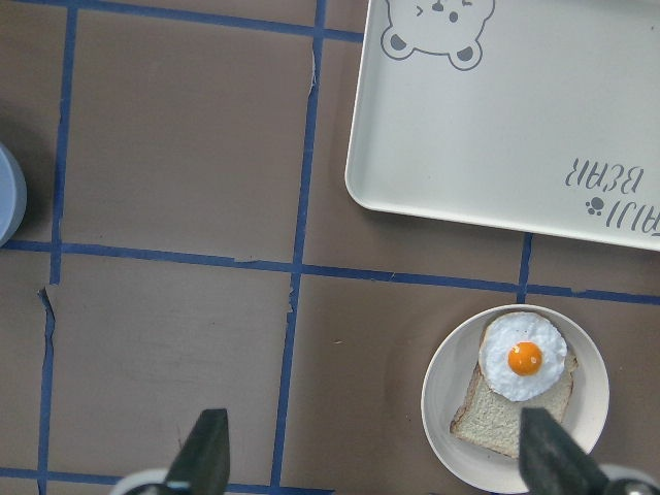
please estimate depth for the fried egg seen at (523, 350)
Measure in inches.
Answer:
About 19 inches
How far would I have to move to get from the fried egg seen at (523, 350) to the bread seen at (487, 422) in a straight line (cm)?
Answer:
About 9 centimeters
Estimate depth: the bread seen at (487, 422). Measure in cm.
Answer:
About 50 centimeters
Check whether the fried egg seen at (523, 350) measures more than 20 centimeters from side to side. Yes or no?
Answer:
No
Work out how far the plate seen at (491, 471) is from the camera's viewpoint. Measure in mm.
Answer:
About 509 millimeters
